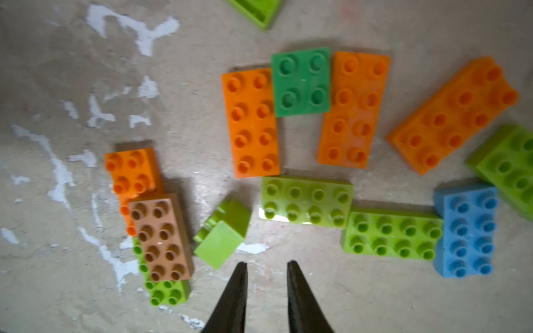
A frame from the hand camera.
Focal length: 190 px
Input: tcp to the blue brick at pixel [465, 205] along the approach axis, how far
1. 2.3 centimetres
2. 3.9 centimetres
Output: 2
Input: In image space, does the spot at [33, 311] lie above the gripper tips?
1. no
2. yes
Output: 1
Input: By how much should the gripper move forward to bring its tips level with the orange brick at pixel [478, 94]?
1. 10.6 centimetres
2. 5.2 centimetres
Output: 2
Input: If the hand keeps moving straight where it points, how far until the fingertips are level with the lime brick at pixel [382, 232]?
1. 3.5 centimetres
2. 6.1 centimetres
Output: 1
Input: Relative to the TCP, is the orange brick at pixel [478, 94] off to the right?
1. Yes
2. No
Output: 1
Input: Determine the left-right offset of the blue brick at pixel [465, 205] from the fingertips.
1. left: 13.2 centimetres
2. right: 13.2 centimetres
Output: 2
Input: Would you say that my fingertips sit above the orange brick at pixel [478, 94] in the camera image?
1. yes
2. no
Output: 2
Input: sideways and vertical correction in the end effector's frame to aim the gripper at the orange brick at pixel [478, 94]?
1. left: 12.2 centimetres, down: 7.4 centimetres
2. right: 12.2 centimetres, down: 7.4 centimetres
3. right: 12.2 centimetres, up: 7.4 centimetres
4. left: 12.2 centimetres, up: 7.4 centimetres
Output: 3
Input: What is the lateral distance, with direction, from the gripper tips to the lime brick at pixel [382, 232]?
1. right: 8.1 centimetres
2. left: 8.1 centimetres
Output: 1
